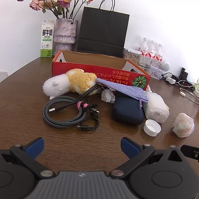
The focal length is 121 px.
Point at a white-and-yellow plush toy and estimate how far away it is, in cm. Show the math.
Location: (70, 82)
Opposite edges: (42, 86), (96, 78)
Size in the image = √((96 - 42)² + (86 - 78)²) = 55 px
Physical size ≈ 12.8 cm
Depth = focal length · physical size / size in the image = 121 · 12.8 / 55 = 28.2 cm
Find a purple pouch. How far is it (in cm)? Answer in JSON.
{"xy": [124, 90], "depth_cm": 27.2}
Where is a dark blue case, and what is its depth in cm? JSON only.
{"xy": [128, 110], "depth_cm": 24.1}
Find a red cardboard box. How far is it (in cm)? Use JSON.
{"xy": [99, 72], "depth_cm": 34.2}
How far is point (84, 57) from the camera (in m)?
0.51
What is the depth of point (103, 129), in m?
0.23
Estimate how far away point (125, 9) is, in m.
0.52
